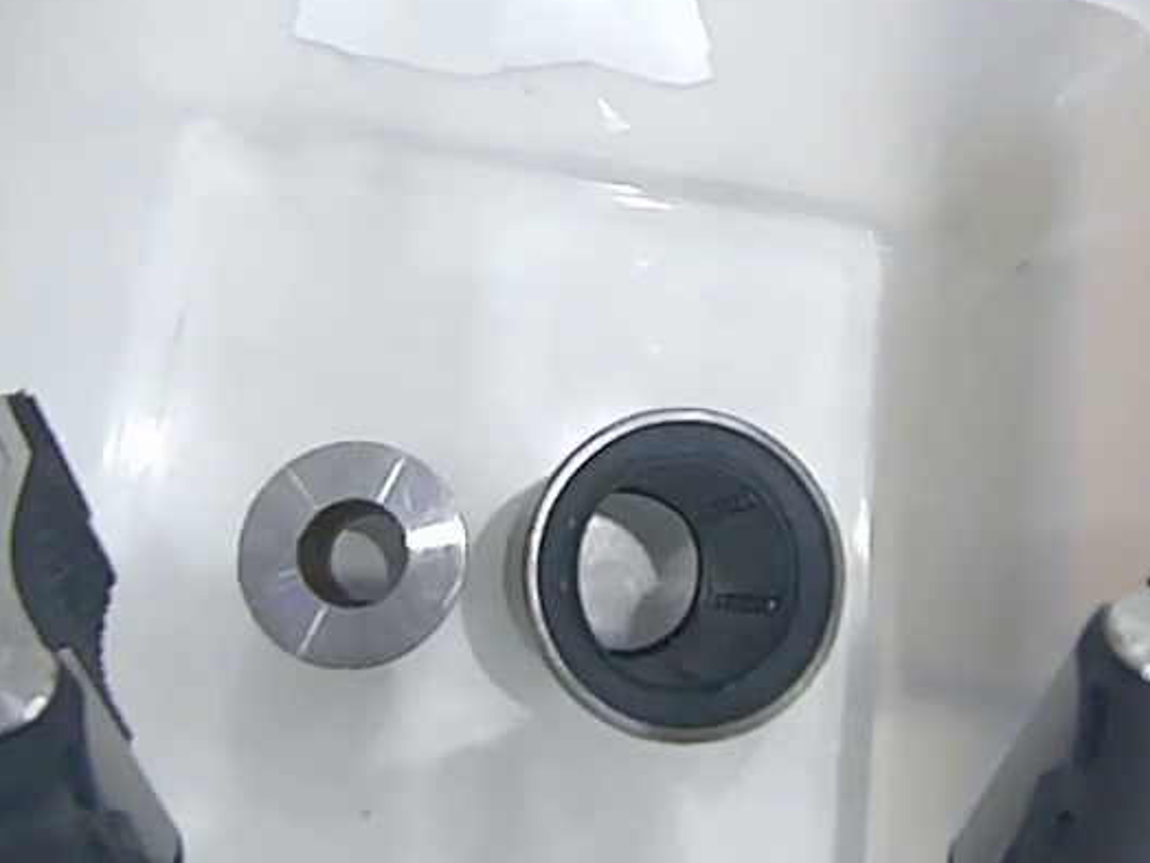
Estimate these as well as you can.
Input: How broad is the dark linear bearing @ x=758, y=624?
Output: About 2 inches across.
